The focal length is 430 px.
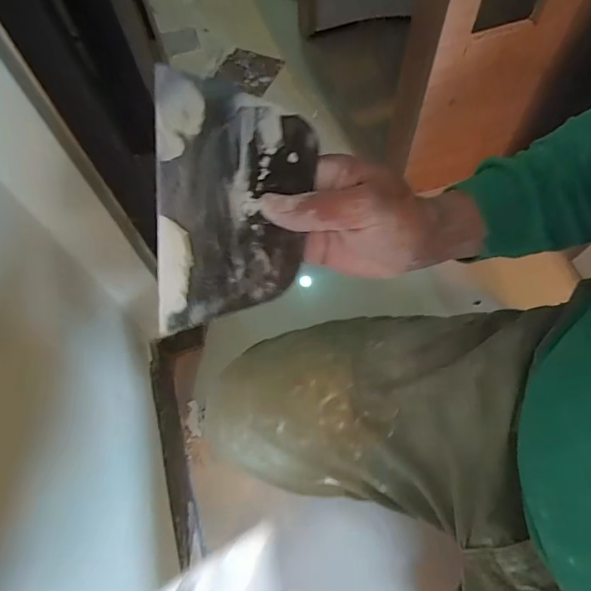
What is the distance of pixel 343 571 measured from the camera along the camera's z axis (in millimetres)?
620

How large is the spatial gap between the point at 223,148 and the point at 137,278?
0.356m

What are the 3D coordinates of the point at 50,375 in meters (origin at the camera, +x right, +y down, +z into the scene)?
(-0.256, 0.084, 0.450)

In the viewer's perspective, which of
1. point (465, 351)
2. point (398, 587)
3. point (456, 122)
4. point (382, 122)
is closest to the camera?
point (465, 351)

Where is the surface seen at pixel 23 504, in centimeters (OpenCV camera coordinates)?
(-26.3, 20.2, 41.6)

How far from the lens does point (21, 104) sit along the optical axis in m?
0.328

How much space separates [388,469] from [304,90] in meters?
1.009

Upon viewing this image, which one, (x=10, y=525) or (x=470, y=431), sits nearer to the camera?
(x=470, y=431)

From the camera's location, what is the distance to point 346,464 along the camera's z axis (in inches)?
15.63

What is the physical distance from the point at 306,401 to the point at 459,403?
0.449ft

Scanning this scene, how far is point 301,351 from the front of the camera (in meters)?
0.447

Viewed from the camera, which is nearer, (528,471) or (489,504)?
(528,471)

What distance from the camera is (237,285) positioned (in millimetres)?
288

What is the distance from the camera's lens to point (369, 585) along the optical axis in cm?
61.4

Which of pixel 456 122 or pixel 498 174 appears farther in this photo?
pixel 456 122

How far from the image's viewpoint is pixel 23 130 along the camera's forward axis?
345 millimetres

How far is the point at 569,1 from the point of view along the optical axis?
0.610 meters

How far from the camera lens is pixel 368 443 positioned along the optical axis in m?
0.389

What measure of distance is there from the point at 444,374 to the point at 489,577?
6.22 inches

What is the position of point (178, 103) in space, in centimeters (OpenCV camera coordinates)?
(-6.0, -9.8, 22.0)

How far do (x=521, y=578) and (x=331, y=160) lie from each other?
0.342 m

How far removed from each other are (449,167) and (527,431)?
644mm

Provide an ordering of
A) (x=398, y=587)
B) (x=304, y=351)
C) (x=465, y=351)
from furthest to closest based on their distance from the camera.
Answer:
1. (x=398, y=587)
2. (x=304, y=351)
3. (x=465, y=351)
